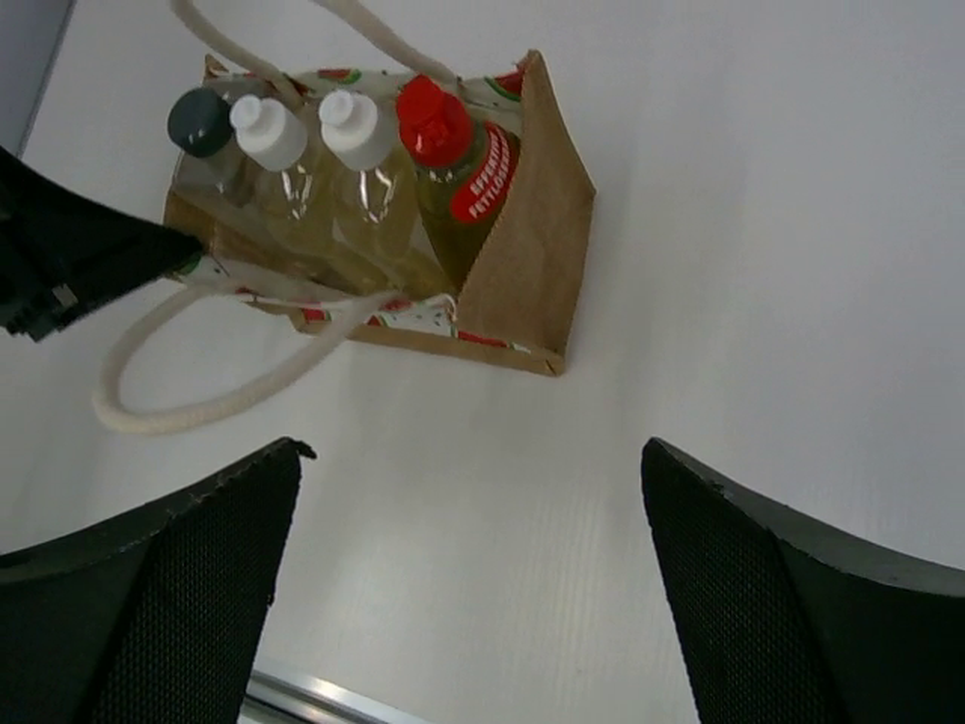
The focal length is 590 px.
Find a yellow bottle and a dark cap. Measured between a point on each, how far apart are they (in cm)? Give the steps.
Yellow bottle: at (293, 195), depth ≈ 31.2 cm
Dark cap: at (199, 127), depth ≈ 30.1 cm
Gap across the image ≈ 5.5 cm
Depth gap = 31.2 - 30.1 = 1.1 cm
Distance = √(gap across the image² + depth gap²) = √(5.5² + 1.1²) = 5.6 cm
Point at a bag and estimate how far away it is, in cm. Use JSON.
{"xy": [510, 315], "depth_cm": 31.2}
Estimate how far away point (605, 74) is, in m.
0.433
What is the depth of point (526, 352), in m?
0.393
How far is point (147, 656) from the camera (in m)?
0.080
